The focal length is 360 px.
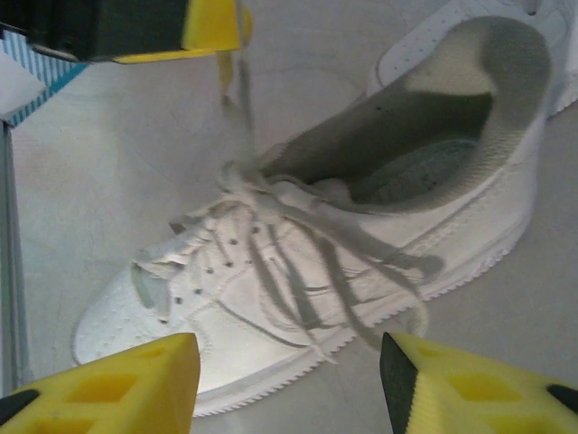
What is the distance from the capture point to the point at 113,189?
0.35 meters

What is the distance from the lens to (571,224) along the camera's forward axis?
184 millimetres

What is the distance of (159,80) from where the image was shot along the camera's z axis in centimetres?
41.1

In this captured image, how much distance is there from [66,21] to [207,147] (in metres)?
0.19

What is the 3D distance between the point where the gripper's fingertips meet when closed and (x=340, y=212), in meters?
0.06

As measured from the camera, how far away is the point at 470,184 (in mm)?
125

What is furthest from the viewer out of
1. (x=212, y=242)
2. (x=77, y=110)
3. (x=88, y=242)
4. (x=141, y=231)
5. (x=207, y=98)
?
(x=77, y=110)

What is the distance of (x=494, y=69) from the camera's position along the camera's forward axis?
11.6 centimetres

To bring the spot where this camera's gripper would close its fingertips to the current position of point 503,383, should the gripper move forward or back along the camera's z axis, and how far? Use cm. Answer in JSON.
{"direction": "back", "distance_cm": 2.6}

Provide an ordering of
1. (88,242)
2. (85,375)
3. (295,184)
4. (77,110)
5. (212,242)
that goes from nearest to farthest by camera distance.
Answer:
(85,375) → (295,184) → (212,242) → (88,242) → (77,110)

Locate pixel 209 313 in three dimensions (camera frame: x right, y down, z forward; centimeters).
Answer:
(-3.8, 4.7, 17.6)

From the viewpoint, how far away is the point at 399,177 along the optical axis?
0.19 m

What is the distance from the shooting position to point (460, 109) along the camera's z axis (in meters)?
0.15

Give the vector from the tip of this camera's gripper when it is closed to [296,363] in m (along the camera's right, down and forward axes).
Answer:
(0.005, 0.043, 0.096)

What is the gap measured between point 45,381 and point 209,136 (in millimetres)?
284

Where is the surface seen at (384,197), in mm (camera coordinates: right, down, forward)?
(55, -12, 198)

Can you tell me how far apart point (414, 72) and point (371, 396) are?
0.16 m

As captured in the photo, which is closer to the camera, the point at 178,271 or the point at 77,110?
the point at 178,271

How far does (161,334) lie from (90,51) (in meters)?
0.13

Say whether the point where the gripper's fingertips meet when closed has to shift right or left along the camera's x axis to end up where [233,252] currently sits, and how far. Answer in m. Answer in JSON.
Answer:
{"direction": "left", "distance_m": 0.024}

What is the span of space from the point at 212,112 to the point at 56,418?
1.048 feet

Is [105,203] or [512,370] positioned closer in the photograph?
[512,370]

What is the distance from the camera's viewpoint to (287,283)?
152mm

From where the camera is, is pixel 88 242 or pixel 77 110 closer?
pixel 88 242

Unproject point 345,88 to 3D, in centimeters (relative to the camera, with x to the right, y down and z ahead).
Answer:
(5.0, -10.7, 29.1)

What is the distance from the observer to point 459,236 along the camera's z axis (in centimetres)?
14.0

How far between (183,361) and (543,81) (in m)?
0.13
